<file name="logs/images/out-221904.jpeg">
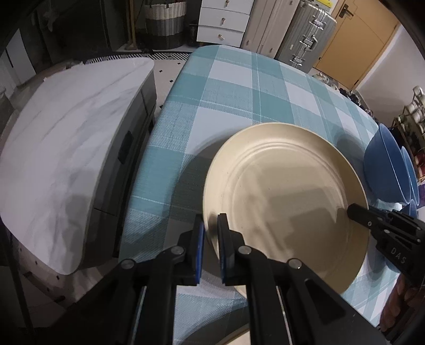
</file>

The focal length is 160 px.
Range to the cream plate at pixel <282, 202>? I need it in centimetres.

15.4 cm

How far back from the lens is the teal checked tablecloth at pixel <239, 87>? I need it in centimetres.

23.6 cm

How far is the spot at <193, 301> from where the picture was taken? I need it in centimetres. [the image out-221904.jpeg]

12.1 cm

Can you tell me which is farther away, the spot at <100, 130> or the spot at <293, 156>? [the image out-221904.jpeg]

the spot at <100, 130>

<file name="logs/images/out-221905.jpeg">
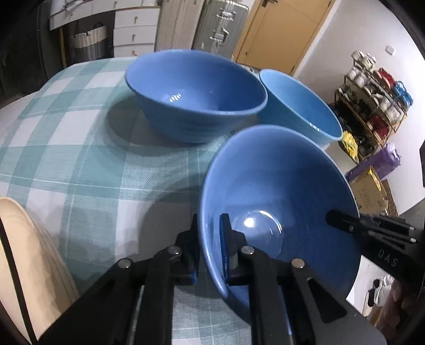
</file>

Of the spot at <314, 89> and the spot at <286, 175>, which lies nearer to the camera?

the spot at <286, 175>

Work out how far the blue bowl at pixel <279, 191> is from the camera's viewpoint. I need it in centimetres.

17.6 cm

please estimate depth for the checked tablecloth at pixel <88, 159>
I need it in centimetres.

16.1 cm

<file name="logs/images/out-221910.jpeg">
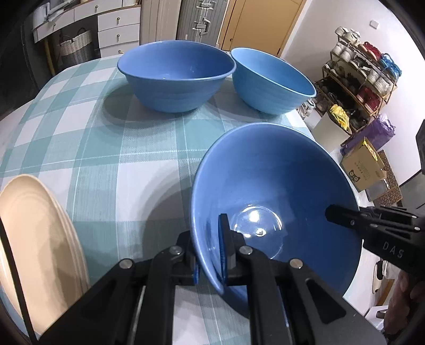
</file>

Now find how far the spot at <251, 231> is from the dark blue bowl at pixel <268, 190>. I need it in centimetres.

5.0 cm

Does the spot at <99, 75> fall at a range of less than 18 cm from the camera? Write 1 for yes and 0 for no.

0

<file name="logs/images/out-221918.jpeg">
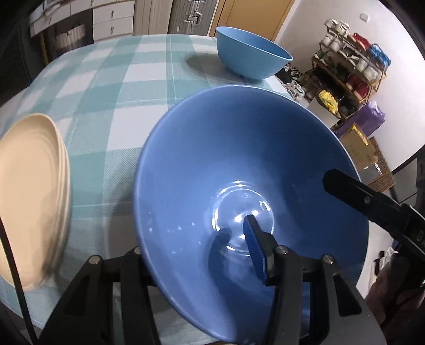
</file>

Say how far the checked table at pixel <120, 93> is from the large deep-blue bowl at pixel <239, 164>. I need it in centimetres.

21.3 cm

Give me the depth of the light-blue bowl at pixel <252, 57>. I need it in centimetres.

21.7 cm

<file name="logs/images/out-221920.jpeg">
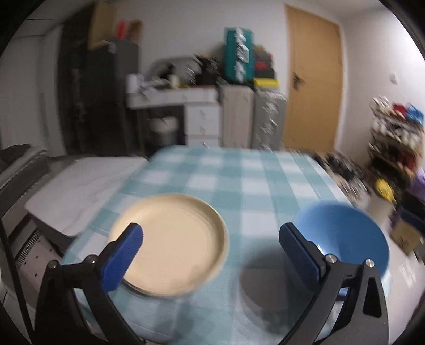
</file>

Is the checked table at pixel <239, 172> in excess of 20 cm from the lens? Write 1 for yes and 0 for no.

1

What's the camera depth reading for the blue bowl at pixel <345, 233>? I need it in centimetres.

19.7 cm

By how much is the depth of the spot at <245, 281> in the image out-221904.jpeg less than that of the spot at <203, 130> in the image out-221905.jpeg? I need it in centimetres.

8.5 cm

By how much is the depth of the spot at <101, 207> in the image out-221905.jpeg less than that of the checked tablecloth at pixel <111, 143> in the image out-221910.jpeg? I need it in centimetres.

4.9 cm

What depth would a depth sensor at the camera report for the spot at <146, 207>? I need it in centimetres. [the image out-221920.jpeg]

30.2 cm

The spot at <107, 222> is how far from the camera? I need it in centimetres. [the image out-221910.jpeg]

14.5 cm

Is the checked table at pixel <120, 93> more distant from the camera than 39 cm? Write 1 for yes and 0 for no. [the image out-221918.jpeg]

0

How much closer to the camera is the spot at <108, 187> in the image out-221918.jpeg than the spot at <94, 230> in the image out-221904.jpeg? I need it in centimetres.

8.3 cm

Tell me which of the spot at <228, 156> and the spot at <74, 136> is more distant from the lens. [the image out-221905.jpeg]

the spot at <74, 136>

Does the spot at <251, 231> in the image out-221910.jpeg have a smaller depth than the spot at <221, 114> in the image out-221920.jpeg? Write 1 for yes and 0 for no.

1

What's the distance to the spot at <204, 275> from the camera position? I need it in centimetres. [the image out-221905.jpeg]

13.7 cm

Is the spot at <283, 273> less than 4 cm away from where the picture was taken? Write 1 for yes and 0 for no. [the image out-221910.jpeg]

0

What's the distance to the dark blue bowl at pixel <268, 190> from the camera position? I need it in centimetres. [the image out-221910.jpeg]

17.8 cm

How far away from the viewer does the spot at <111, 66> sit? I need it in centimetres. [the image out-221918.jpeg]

23.4 cm

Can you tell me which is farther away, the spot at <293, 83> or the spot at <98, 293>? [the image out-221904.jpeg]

the spot at <293, 83>

